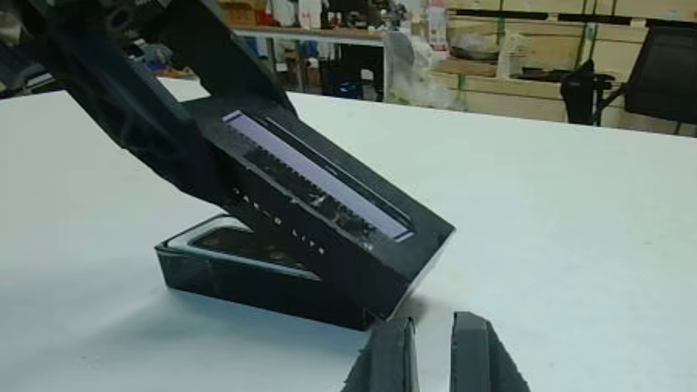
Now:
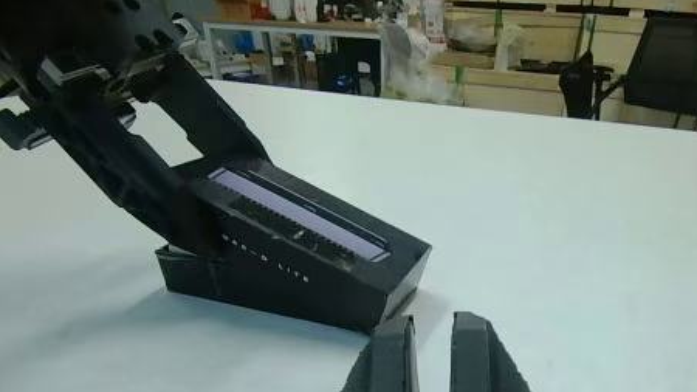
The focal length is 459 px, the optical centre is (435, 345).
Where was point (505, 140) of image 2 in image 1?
[507, 145]
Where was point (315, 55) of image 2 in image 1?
[318, 61]
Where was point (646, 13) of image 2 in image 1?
[647, 22]
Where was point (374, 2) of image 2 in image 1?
[377, 10]
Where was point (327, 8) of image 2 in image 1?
[331, 15]
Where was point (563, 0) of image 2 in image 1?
[564, 9]
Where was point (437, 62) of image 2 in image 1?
[440, 70]
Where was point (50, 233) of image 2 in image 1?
[53, 232]
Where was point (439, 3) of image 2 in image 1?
[441, 12]
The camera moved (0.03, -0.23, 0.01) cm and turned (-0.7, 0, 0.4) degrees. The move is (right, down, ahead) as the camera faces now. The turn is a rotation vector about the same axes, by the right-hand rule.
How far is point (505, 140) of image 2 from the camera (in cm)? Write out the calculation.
Match in image 1: (507, 145)
Lens distortion: small
Without the rotation = (507, 145) rotated by (0.7, 0, -0.4) degrees = (506, 138)
Disparity in y = 138 - 140 = -2 px, too small to triangulate
Depth ~ 52.8 cm
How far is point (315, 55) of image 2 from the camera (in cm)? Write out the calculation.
Match in image 1: (318, 61)
Lens distortion: small
Without the rotation = (318, 61) rotated by (0.7, 0, -0.4) degrees = (315, 54)
Disparity in y = 54 - 55 = -1 px, too small to triangulate
Depth ~ 316.6 cm
